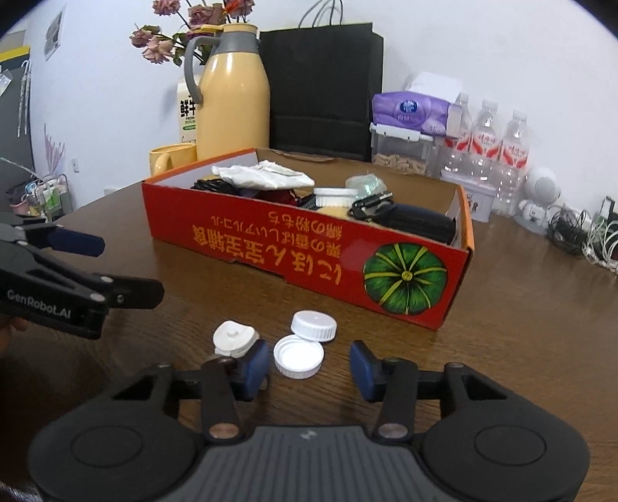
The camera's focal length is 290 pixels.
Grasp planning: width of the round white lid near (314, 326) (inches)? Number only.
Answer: 1.2
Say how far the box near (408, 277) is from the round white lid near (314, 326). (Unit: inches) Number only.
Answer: 2.9
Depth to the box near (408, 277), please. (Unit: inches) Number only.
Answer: 7.5
